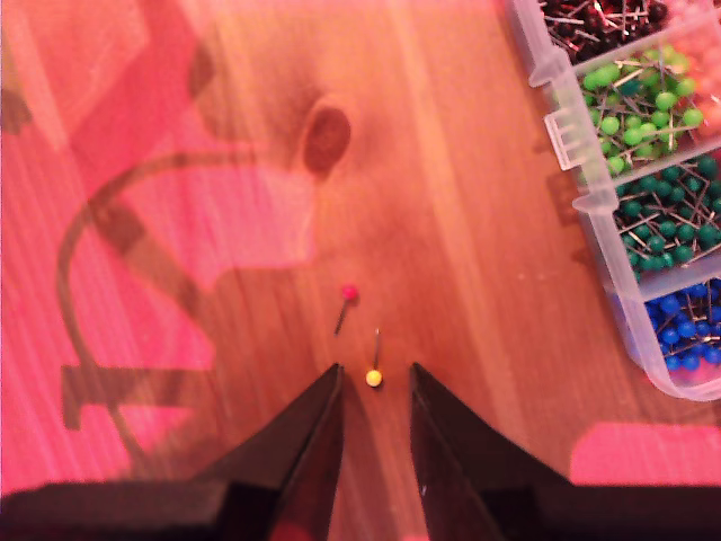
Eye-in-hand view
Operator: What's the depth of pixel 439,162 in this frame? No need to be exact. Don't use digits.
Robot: one hundred twenty-six millimetres
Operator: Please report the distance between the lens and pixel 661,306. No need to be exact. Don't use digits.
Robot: one hundred seventeen millimetres
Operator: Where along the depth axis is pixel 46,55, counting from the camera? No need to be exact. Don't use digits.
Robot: one hundred thirty-one millimetres
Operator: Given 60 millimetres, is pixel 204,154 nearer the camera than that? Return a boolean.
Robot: false
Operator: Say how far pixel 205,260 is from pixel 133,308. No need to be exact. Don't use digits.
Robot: twenty-four millimetres
